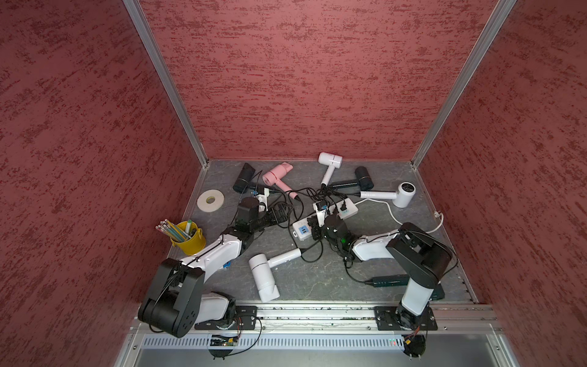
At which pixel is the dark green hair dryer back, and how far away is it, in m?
(363, 180), 1.085 m
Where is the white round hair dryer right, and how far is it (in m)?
(403, 195), 0.982 m
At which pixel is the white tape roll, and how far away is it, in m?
(219, 198), 1.064 m
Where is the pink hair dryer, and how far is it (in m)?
(274, 176), 1.087 m
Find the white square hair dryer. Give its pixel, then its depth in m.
(333, 161), 1.155 m
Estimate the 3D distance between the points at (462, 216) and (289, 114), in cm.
85.9
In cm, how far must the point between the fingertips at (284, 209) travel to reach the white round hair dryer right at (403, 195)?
53.4
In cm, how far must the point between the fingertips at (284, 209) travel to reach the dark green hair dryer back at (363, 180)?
44.4
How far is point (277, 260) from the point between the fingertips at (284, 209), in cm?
19.3
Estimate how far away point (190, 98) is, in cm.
97.4
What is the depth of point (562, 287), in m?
0.571
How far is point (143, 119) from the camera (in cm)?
78.7
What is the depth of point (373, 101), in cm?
97.7
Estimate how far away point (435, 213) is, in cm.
105.1
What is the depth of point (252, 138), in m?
1.149
